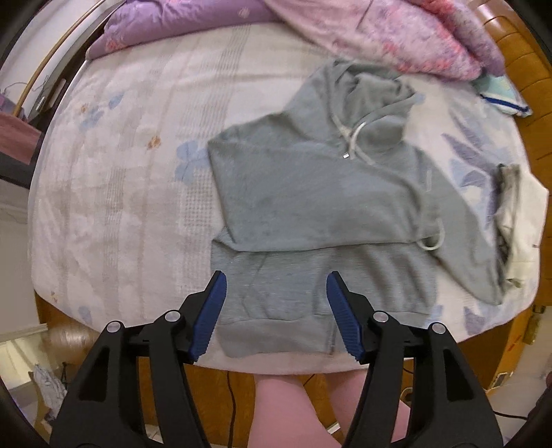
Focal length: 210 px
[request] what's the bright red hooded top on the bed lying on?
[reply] the hooded top is actually grey-blue, not bright red, and it's lying on a pale floral sheet.
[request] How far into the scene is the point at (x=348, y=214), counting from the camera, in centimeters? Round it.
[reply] about 35 cm
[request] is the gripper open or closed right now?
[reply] it's open
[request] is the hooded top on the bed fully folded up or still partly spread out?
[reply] it's still partly spread out, with one sleeve sticking out to the right.
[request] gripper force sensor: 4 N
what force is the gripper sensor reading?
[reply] the gripper force sensor reads 4 N.
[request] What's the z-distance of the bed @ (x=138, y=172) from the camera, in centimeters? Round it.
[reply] about 37 cm
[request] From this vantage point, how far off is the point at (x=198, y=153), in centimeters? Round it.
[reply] about 37 cm
